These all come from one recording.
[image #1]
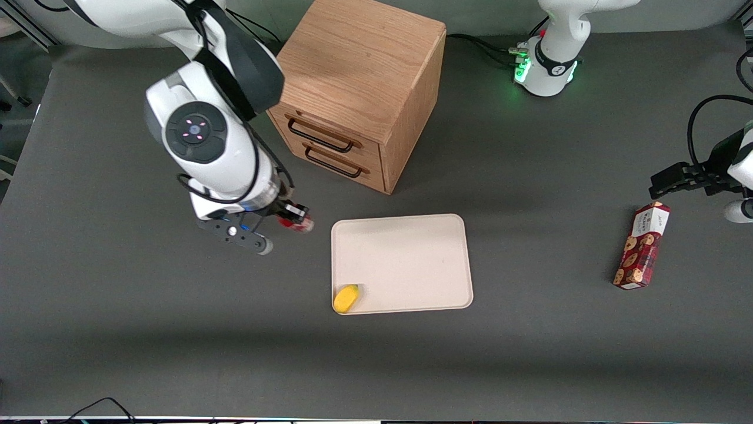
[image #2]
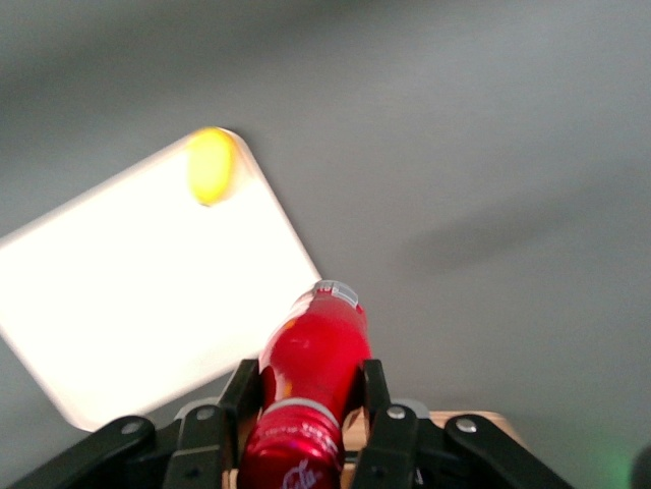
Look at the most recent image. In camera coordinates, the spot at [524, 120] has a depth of 0.453 m.
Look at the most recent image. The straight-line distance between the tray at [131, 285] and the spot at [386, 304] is 0.314 m.
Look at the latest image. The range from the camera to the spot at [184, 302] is 0.482 m.
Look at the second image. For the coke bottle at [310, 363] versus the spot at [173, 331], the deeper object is the spot at [173, 331].
